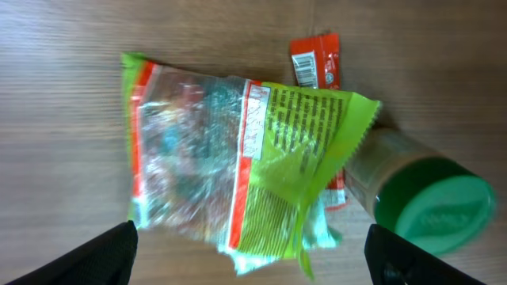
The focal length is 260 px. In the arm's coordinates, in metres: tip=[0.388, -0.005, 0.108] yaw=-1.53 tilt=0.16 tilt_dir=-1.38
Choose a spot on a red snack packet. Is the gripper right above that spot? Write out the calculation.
Red snack packet: at (315, 50)
Where the gripper would land: (233, 151)
Gap right in the image ≈ 0.065 m
Gap up in the image ≈ 0.057 m
Image right, in the arm's axes = (cos(yaw), sin(yaw)) = (cos(-1.53), sin(-1.53)) = (0.041, -0.999)
Image up, in the arm's axes = (-sin(yaw), cos(yaw)) = (0.999, 0.041)
Move = gap right × image right + gap up × image up = 0.065 × (0.041, -0.999) + 0.057 × (0.999, 0.041) = (0.060, -0.063) m
Target = tip + move = (0.388, -0.005) + (0.060, -0.063) = (0.448, -0.068) m
Distance to move = √(0.060² + (-0.063)²) = 0.087 m
Lined up (within 0.02 m)? 0.087 ≥ 0.02, so no
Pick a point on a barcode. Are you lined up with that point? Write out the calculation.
Barcode: at (303, 59)
Where the gripper would land: (233, 151)
Gap right in the image ≈ 0.057 m
Gap up in the image ≈ 0.051 m
Image right, in the arm's axes = (cos(yaw), sin(yaw)) = (cos(-1.53), sin(-1.53)) = (0.041, -0.999)
Image up, in the arm's axes = (-sin(yaw), cos(yaw)) = (0.999, 0.041)
Move = gap right × image right + gap up × image up = 0.057 × (0.041, -0.999) + 0.051 × (0.999, 0.041) = (0.053, -0.055) m
Target = tip + move = (0.388, -0.005) + (0.053, -0.055) = (0.441, -0.060) m
Distance to move = √(0.053² + (-0.055)²) = 0.076 m
Lined up (within 0.02 m)? 0.076 ≥ 0.02, so no
